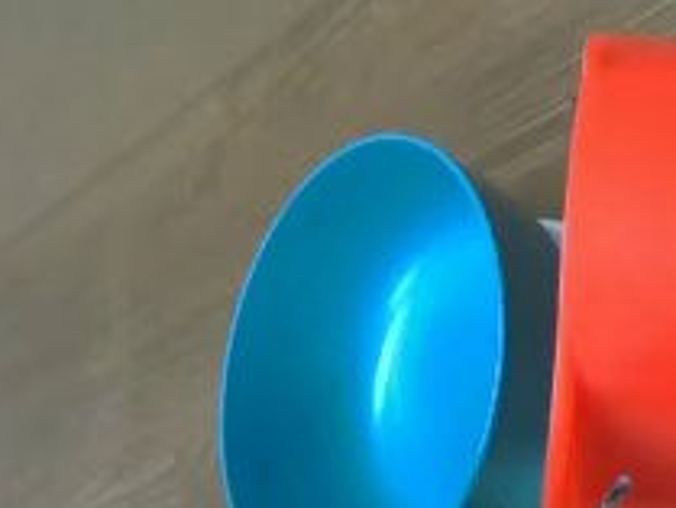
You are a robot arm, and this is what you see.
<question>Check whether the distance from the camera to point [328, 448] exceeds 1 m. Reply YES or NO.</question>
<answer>NO</answer>
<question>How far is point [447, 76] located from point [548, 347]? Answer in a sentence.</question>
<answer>That's roughly 0.246 m.</answer>
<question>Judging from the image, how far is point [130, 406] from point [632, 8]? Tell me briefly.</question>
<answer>Roughly 0.457 m in a straight line.</answer>
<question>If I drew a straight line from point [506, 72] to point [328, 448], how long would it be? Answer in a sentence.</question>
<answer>I'd say 0.196 m.</answer>
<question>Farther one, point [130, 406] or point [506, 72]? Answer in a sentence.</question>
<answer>The more distant is point [130, 406].</answer>
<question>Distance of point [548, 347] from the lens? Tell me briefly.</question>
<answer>Roughly 0.331 m.</answer>
